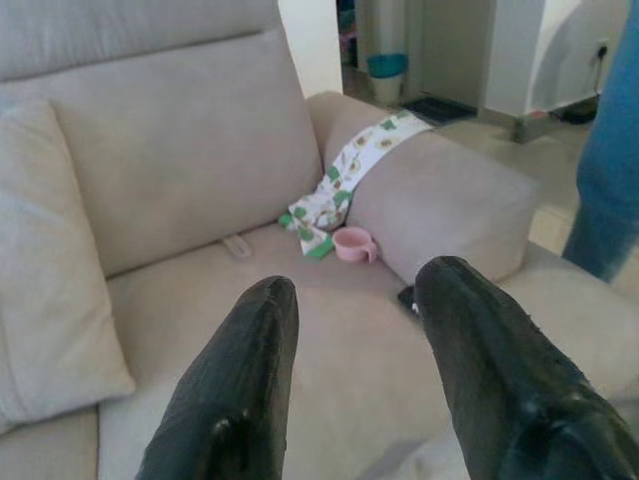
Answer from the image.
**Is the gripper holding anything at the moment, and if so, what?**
Nothing, its fingers are open and empty

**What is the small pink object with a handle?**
A cup

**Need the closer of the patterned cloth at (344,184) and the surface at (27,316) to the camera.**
surface at (27,316)

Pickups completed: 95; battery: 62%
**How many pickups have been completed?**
95 pickups

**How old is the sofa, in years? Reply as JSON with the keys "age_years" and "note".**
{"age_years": null, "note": "The sofa's age can't be told from the photo."}

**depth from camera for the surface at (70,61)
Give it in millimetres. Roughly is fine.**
750

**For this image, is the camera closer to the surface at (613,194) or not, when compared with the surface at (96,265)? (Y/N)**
N

